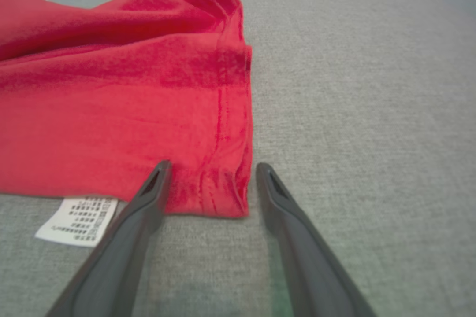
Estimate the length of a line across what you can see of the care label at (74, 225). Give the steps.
Physical span: about 2.1 cm
Edges: (72, 245), (79, 197)
Span in the image = sqrt((79 - 72)^2 + (245 - 197)^2) = 49 px
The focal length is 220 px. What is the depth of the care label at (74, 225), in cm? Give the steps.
Depth = focal length * physical span / span in the image = 220 * 2.1 / 49 = 9.4 cm
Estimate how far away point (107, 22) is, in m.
0.14
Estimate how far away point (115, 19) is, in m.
0.14
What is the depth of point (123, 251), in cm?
6.3
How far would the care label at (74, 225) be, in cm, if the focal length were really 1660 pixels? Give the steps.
Depth = focal length * physical span / span in the image = 1660 * 2.1 / 49 = 71.1 cm
